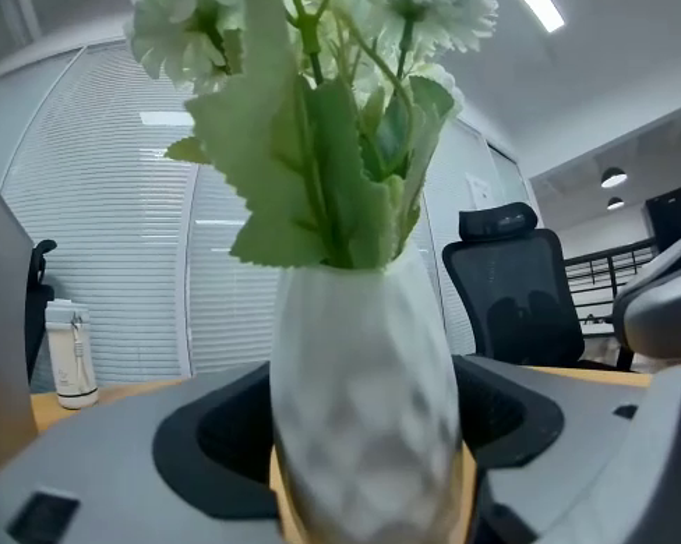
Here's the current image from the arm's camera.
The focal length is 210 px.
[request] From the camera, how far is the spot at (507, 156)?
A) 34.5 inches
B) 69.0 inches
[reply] B)
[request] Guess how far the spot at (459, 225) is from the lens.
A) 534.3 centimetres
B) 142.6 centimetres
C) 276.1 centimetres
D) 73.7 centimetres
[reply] D)
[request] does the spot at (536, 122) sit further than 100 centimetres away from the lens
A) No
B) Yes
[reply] B)
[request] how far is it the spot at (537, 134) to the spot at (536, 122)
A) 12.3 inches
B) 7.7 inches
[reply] B)
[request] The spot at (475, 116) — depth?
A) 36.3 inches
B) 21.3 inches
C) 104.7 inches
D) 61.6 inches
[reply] D)
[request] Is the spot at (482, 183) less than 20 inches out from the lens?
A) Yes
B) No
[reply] B)
